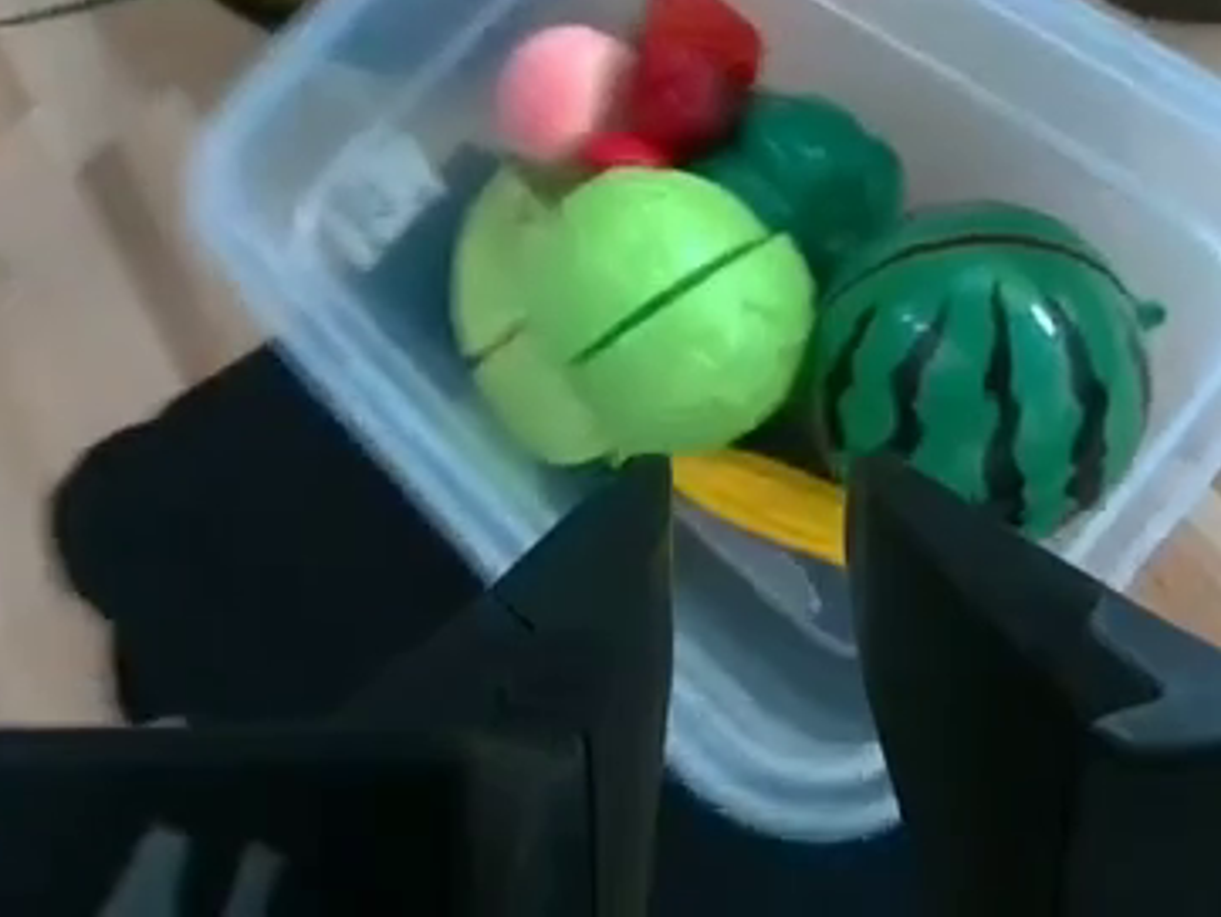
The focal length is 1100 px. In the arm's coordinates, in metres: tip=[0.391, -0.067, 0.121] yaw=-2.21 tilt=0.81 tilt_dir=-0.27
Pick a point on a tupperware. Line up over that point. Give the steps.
Tupperware: at (1188, 174)
Going straight down, the gripper lands at: (947, 626)
Offset right in the picture: about 0.051 m
Offset up in the picture: about 0.058 m
Picture right, in the arm's axes = (cos(yaw), sin(yaw)) = (cos(-2.21), sin(-2.21)) = (-0.597, -0.803)
Picture up, in the arm's axes = (-sin(yaw), cos(yaw)) = (0.803, -0.597)
Move = offset right * picture right + offset up * picture up = 0.051 * (-0.597, -0.803) + 0.058 * (0.803, -0.597) = (0.016, -0.076) m
Goal = tip + move = (0.391, -0.067) + (0.016, -0.076) = (0.407, -0.143) m
Length of the move = sqrt(0.016^2 + (-0.076)^2) = 0.078 m
Lined up before the move (within 0.02 m)? 0.078 >= 0.02, so no
